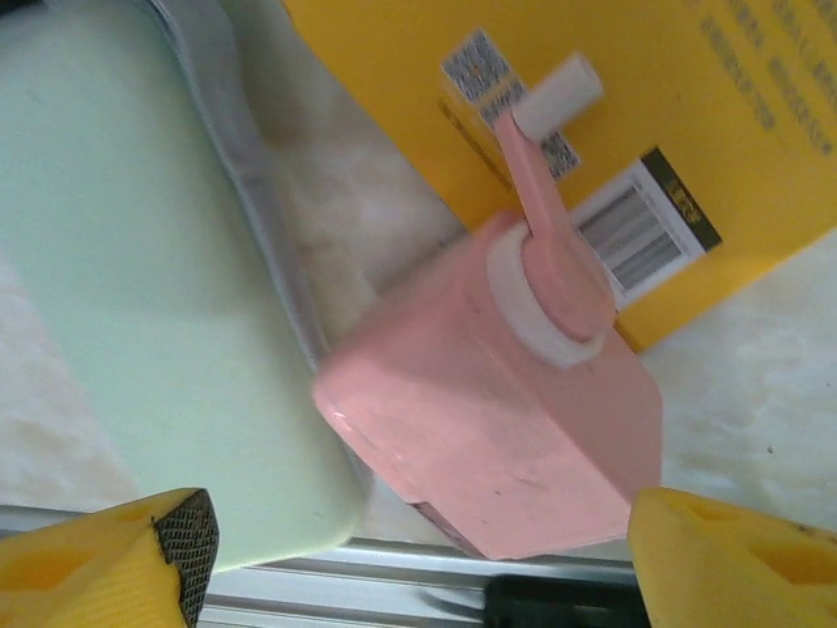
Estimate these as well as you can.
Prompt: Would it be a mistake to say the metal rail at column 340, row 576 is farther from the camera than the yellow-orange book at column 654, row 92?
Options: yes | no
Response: no

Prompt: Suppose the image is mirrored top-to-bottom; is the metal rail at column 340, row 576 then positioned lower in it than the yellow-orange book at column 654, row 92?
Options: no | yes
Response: no

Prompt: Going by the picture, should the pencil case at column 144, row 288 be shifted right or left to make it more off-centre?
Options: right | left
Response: left

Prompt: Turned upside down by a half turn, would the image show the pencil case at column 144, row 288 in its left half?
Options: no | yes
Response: no

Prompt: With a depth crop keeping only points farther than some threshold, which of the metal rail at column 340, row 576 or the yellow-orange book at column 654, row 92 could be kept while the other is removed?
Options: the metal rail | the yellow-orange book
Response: the metal rail

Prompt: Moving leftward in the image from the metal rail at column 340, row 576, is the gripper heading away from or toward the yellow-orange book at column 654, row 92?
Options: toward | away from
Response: away from

